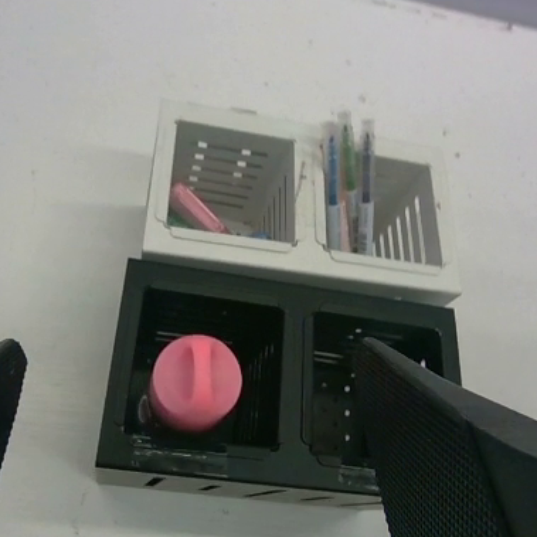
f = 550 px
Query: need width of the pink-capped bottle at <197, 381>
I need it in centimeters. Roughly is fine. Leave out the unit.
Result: 4
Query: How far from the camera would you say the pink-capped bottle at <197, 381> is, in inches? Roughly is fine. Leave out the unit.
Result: 10
